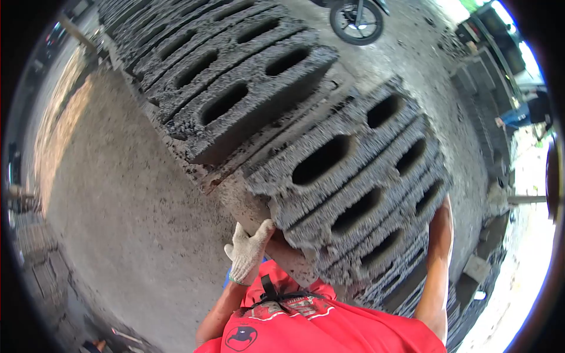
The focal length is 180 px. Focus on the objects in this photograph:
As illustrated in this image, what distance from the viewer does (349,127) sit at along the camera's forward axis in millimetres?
205

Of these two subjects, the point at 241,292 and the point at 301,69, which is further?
the point at 241,292

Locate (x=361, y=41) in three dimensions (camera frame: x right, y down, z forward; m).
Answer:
(0.707, -1.251, 1.161)

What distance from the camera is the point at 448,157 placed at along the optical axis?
1.239 m

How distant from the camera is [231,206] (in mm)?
345

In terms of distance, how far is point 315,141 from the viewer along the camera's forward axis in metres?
0.201

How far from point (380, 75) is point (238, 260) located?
166.4 centimetres

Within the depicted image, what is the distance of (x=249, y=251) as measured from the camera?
0.311 metres

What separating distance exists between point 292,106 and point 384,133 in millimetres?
227

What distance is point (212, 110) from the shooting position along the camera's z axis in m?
0.234

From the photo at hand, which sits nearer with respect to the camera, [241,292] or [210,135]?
[210,135]

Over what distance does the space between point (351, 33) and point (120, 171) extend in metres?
2.439

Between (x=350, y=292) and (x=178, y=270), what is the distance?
1561mm

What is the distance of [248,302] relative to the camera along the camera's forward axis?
15.74 inches

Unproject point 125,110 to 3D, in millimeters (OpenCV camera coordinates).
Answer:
(-1624, -717, 1222)

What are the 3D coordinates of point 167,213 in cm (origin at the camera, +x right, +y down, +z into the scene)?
(-93.9, 26.7, 123.6)

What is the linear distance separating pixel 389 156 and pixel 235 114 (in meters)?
0.212

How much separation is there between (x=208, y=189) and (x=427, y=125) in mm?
443

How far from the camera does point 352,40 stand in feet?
3.749

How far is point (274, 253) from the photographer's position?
1.168 feet
